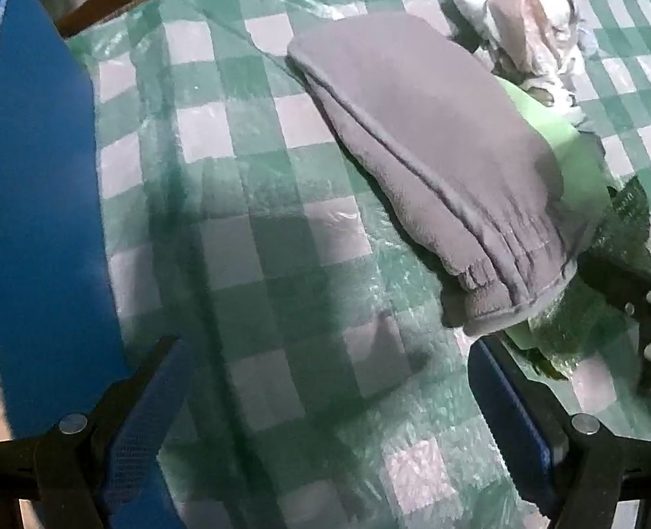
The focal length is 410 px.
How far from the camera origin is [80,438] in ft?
0.22

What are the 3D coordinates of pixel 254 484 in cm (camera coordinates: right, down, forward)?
(-3.4, 10.7, 17.6)

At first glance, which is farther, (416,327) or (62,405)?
(416,327)

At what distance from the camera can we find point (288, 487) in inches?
6.97

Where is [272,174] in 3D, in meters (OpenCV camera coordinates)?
(-0.029, -0.048, 0.215)

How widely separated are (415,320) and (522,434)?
13.8 centimetres

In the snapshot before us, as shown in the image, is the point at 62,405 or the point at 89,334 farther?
the point at 89,334

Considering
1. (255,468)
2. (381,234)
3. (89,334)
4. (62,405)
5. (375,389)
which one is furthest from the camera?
(381,234)

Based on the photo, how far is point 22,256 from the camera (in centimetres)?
11.4

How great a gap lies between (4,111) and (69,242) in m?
0.07

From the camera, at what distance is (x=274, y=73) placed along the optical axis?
0.23 metres

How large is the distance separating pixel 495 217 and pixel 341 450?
13.2 centimetres

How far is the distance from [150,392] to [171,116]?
172mm

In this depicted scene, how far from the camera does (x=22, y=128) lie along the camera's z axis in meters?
0.13

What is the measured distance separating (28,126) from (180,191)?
87 millimetres

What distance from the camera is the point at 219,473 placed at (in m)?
0.18

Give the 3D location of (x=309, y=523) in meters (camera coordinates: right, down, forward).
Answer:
(-0.008, 0.129, 0.174)

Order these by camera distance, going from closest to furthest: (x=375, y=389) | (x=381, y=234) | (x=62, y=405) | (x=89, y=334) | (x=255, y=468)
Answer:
(x=62, y=405) → (x=89, y=334) → (x=255, y=468) → (x=375, y=389) → (x=381, y=234)

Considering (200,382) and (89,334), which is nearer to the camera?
(89,334)

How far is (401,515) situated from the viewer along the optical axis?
181 millimetres

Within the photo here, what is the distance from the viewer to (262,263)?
20.3cm

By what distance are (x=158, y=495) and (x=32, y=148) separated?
0.17 m

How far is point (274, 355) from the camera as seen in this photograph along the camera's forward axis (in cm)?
19.3
